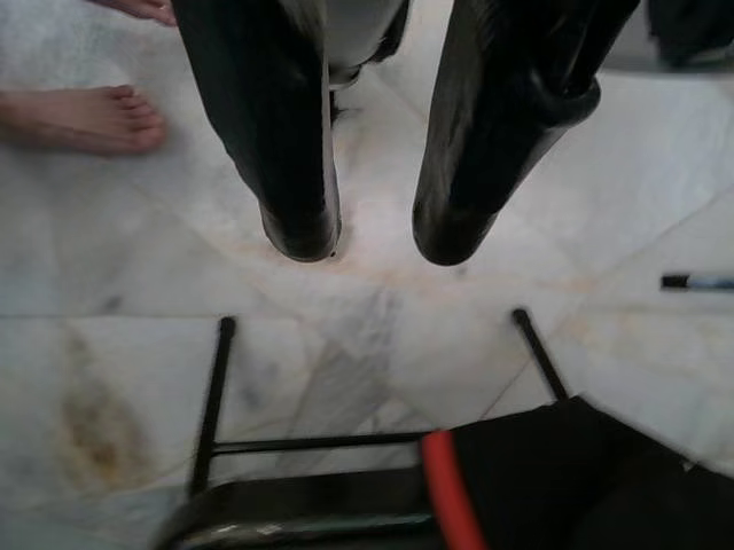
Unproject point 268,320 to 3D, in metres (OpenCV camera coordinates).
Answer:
(-0.128, 0.052, 0.633)

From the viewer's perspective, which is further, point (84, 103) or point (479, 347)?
point (479, 347)

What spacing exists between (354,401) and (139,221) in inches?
14.93

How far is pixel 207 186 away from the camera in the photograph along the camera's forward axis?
1.950ft

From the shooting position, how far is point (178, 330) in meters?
0.629

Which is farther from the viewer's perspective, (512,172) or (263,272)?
(263,272)

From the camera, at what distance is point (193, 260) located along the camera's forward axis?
0.613m

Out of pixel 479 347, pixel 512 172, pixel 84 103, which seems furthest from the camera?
pixel 479 347

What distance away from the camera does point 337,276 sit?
24.93 inches

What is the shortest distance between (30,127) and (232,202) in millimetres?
235

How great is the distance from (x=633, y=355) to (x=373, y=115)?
51.4cm

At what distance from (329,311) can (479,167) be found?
57.9cm

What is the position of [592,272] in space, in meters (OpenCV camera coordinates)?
(0.327, -0.015, 0.645)

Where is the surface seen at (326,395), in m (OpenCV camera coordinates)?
(-0.051, 0.161, 0.652)

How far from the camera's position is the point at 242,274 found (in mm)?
623

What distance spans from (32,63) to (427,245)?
67.4cm

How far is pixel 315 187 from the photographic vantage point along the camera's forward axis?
0.071 m

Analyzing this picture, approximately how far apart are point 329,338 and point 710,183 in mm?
573

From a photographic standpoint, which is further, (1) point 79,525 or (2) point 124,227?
(1) point 79,525

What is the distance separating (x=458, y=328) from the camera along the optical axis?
2.141 feet

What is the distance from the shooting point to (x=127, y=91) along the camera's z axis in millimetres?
536

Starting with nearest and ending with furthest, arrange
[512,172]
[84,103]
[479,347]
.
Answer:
[512,172] < [84,103] < [479,347]

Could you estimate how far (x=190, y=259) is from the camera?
613 mm
